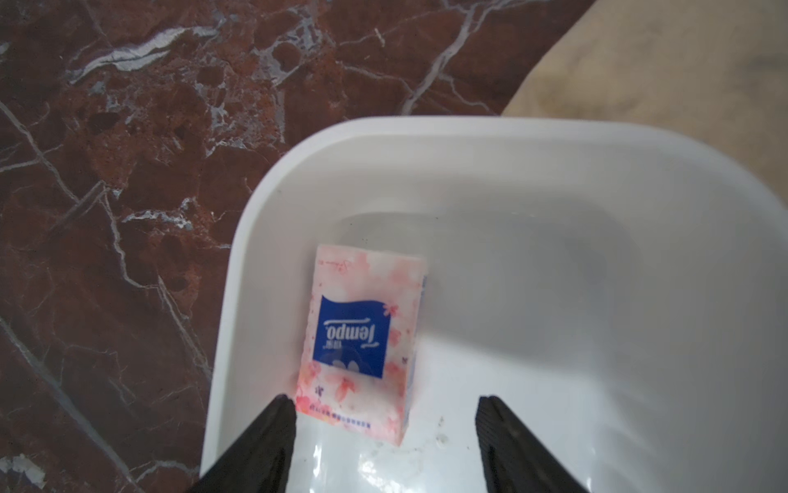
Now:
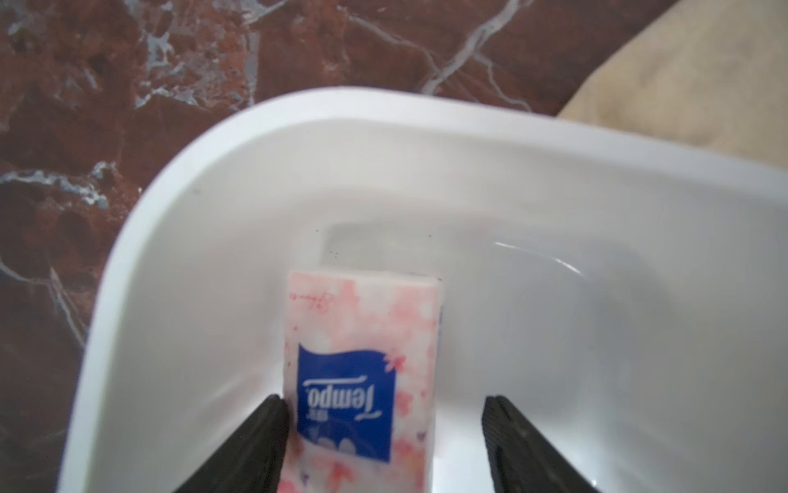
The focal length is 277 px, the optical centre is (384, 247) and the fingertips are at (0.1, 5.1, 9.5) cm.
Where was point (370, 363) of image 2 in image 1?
[373, 309]
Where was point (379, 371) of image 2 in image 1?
[379, 315]
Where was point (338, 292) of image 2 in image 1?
[355, 260]
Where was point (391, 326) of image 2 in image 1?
[390, 285]
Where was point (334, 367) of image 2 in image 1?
[347, 311]
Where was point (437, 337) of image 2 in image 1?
[420, 295]
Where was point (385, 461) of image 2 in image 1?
[379, 376]
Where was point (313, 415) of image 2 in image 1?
[330, 344]
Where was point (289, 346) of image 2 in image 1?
[314, 298]
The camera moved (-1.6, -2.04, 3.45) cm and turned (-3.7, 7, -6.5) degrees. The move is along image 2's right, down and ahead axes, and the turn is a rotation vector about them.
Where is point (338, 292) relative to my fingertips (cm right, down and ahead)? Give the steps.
Same point in image 1: (355, 260)
Lens distortion: small
With the camera's turn undone = (355, 260) rotated by (3.7, -7, 6.5) degrees = (320, 237)
Shift in y = 237 − 292 = -55 px
Pixels from centre = 237 − 247 = -10 px
Depth = (focal length × move down − pixels from centre × move ahead) / shift = (277 × (-2.04) − (-10) × 3.45) / (-55) = (-565.08 − (-34.5)) / (-55) = -530.58 / (-55) = 9.6 cm
Right of the camera ≈ -1.6 cm
Down from the camera ≈ 1.4 cm
Offset = (right, down, depth) − fingertips = (-1.6, 1.4, 9.6) − (0.1, 5.1, 9.5) = (-1.7, -3.7, 0.1) cm
Would the fingertips close on that exact spot? no
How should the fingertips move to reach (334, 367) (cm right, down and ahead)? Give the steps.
Same point in image 1: (347, 311)
Lens distortion: small
With the camera's turn undone = (347, 311) rotated by (3.7, -7, 6.5) degrees = (306, 287)
Shift in y = 287 − 367 = -80 px
Pixels from centre = 287 − 247 = 40 px
Depth = (focal length × move down − pixels from centre × move ahead) / shift = (277 × (-2.04) − 40 × 3.45) / (-80) = (-565.08 − 138) / (-80) = -703.08 / (-80) = 8.8 cm
Right of the camera ≈ -1.6 cm
Down from the camera ≈ 3.5 cm
Offset = (right, down, depth) − fingertips = (-1.6, 3.5, 8.8) − (0.1, 5.1, 9.5) = (-1.7, -1.6, -0.7) cm
Would the fingertips close on that exact spot? maybe
